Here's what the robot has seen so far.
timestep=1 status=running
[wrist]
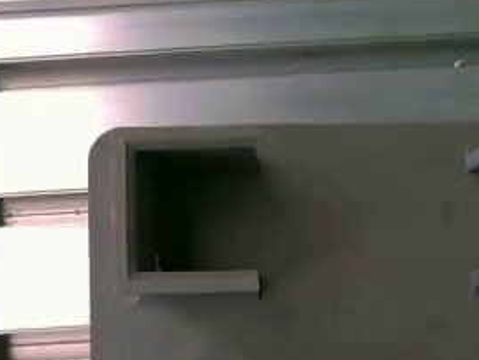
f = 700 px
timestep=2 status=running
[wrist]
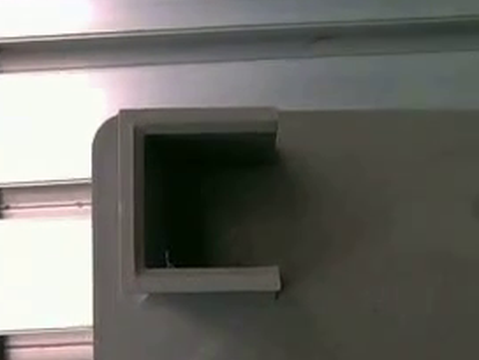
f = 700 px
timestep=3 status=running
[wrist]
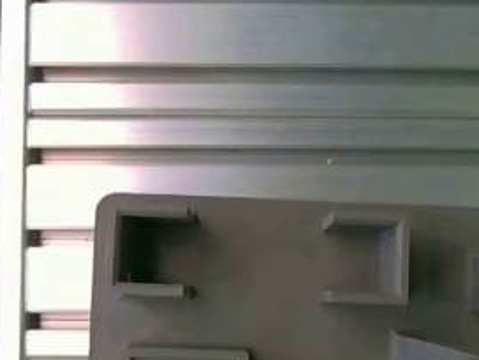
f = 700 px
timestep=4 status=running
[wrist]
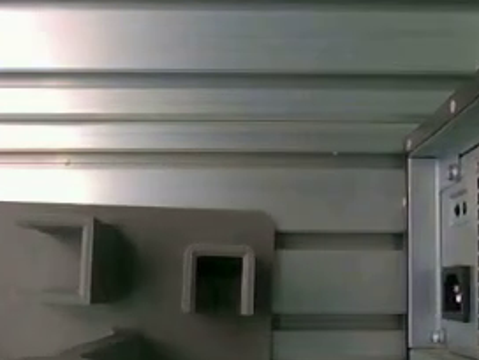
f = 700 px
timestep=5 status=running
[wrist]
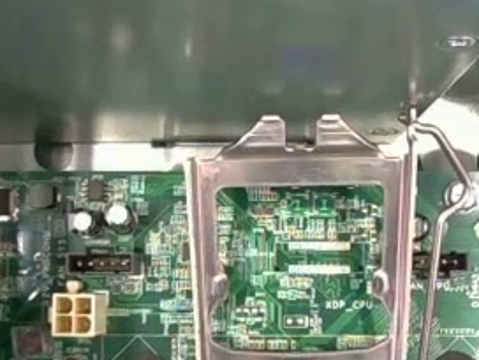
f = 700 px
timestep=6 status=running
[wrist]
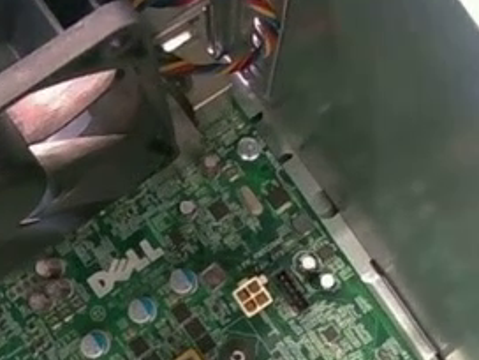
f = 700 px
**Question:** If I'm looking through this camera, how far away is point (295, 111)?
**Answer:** Approx. 21.9cm

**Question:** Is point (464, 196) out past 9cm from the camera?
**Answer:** Yes

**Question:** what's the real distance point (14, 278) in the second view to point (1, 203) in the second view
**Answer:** Approx. 2.2cm

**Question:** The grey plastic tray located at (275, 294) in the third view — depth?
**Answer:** Approx. 32.5cm

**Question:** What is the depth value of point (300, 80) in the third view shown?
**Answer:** Approx. 34.8cm

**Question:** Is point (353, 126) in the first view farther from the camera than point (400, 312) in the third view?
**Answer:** No

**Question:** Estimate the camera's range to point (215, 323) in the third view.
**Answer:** Approx. 32.3cm

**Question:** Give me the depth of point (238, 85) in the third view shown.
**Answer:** Approx. 34.8cm

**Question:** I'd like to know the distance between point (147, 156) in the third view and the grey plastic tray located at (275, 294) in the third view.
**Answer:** Approx. 9.2cm

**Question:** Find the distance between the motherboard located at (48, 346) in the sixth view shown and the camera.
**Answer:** Approx. 22.8cm

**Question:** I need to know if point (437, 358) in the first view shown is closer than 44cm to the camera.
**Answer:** Yes

